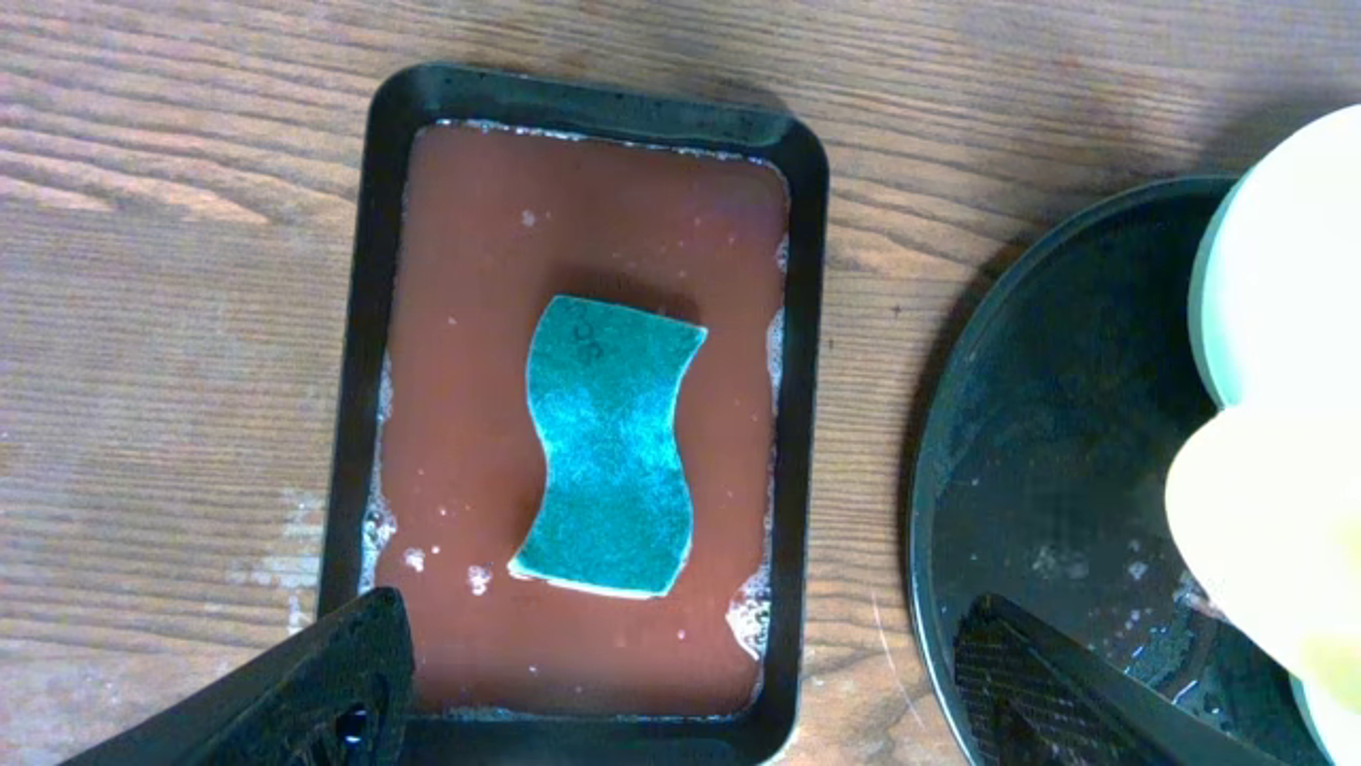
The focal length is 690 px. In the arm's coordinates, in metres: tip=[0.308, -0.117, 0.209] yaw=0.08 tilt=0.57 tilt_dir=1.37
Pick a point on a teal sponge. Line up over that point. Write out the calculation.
Teal sponge: at (613, 445)
Where the gripper would land: (599, 507)
Gap right in the picture ≈ 0.005 m
Gap up in the picture ≈ 0.025 m
Picture right, in the arm's axes = (cos(yaw), sin(yaw)) = (cos(0.08), sin(0.08)) = (0.997, 0.080)
Picture up, in the arm's axes = (-sin(yaw), cos(yaw)) = (-0.080, 0.997)
Move = gap right × picture right + gap up × picture up = 0.005 × (0.997, 0.080) + 0.025 × (-0.080, 0.997) = (0.003, 0.025) m
New position = tip + move = (0.308, -0.117) + (0.003, 0.025) = (0.311, -0.092) m
Distance to move = √(0.003² + 0.025²) = 0.025 m
Lined up before moving (within 0.02 m)? 0.025 ≥ 0.02, so no
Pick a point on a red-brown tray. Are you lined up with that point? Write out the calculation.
Red-brown tray: at (445, 277)
Where the gripper would land: (599, 507)
Gap right in the picture ≈ -0.068 m
Gap up in the picture ≈ 0.096 m
Picture right, in the arm's axes = (cos(yaw), sin(yaw)) = (cos(0.08), sin(0.08)) = (0.997, 0.080)
Picture up, in the arm's axes = (-sin(yaw), cos(yaw)) = (-0.080, 0.997)
Move = gap right × picture right + gap up × picture up = -0.068 × (0.997, 0.080) + 0.096 × (-0.080, 0.997) = (-0.075, 0.090) m
New position = tip + move = (0.308, -0.117) + (-0.075, 0.090) = (0.233, -0.027) m
Distance to move = √((-0.075)² + 0.090²) = 0.117 m
Lined up (within 0.02 m)? 0.117 ≥ 0.02, so no
